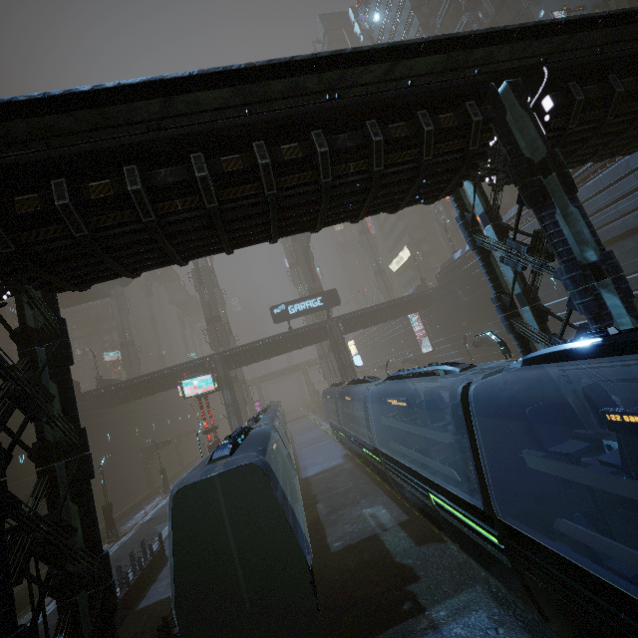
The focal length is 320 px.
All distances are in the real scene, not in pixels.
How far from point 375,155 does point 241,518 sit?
345 inches

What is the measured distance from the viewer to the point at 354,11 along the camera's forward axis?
6706cm

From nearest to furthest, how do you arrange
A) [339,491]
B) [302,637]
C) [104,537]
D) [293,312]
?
[302,637], [339,491], [104,537], [293,312]

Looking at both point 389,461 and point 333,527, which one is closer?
point 389,461

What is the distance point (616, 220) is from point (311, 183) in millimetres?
20725

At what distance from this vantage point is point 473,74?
26.3 feet

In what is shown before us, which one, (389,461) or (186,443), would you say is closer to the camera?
(389,461)

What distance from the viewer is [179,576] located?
6.60m

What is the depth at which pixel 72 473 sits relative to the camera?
24.7 feet

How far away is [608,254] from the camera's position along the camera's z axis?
7.91 metres

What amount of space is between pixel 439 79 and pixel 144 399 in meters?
49.0

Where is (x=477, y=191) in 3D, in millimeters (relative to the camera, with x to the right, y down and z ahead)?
(5456, -4389, 11016)

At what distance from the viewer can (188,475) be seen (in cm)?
3934

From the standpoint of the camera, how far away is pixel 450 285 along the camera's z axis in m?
35.3

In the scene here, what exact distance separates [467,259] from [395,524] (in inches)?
1028

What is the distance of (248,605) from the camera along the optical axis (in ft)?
21.7

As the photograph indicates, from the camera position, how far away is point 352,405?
2017 cm

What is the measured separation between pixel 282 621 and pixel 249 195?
9180 mm

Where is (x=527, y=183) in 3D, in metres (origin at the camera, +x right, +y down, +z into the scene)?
(5.31, -3.43, 8.11)

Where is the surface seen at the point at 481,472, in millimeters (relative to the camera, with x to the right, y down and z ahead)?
(3551, 3333, 6949)

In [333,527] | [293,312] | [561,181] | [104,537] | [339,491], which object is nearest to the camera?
[561,181]

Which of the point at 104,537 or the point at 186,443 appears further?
the point at 186,443

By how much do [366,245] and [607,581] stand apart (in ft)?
202
